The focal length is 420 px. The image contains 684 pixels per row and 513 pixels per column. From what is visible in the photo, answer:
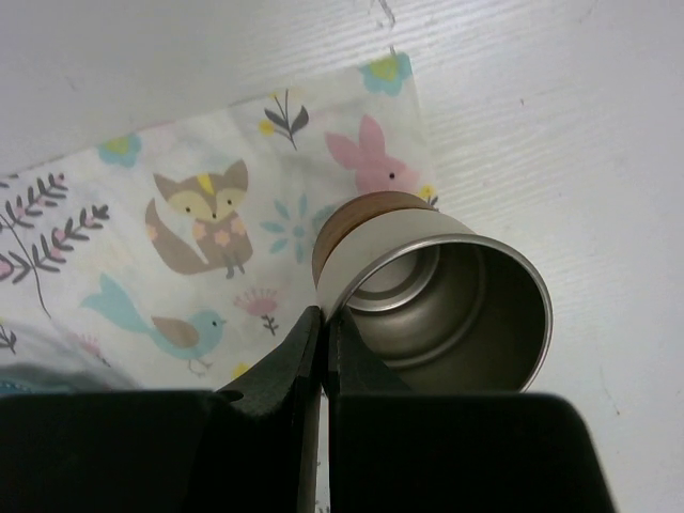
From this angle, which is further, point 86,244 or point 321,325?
point 86,244

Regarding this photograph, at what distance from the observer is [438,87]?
20.7 centimetres

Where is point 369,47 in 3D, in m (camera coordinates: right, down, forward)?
(0.012, -0.102, 0.201)

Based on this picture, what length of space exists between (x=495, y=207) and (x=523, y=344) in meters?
0.094

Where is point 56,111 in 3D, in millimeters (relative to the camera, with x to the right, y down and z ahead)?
(-145, -75, 210)

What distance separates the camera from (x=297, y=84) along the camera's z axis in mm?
206

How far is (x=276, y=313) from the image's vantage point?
244 mm

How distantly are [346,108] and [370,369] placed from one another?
0.156 metres

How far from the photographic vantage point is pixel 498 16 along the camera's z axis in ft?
0.647

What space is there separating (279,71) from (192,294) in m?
0.129

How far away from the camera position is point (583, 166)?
220 millimetres

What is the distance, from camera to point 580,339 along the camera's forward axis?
0.253 metres

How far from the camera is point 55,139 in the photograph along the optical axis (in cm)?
21.4

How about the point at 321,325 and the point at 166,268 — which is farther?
the point at 166,268

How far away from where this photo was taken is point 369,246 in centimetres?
13.8

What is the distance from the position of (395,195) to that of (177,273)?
12.8cm

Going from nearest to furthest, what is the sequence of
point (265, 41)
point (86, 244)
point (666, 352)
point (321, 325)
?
point (321, 325) < point (265, 41) < point (86, 244) < point (666, 352)

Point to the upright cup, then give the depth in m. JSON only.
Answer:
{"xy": [459, 294], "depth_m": 0.183}
